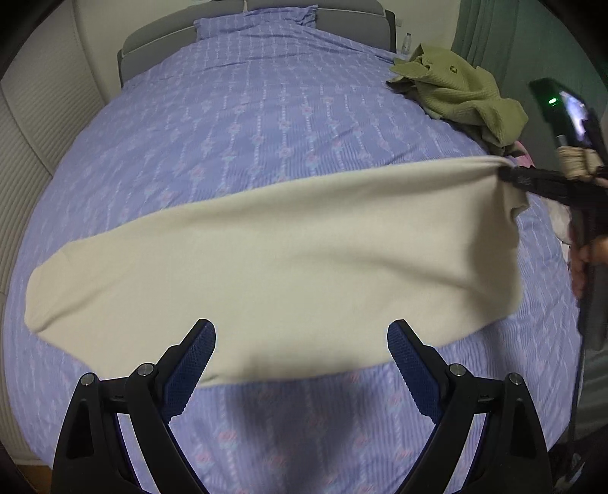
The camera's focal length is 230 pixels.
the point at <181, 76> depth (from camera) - 67.3cm.
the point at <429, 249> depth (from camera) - 30.0cm.
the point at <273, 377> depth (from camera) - 23.6cm.
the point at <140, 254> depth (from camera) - 29.1cm.
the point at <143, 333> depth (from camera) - 24.4cm.
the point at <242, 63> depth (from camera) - 68.9cm.
